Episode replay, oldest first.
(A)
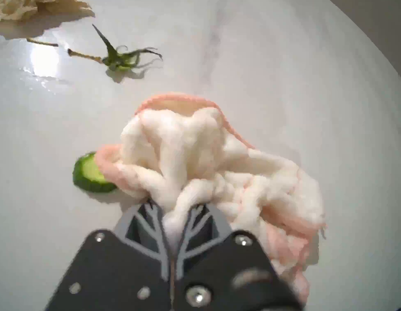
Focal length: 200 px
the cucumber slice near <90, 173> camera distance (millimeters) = 101
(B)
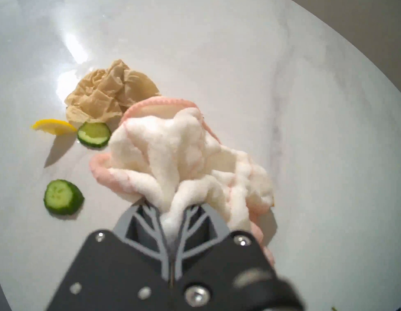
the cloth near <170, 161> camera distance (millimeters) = 97
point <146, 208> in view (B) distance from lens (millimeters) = 90
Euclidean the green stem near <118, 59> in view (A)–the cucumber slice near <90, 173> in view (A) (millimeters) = 94
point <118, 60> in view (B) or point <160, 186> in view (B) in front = point <160, 186> in view (B)
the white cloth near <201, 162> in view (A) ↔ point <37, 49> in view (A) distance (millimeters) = 156
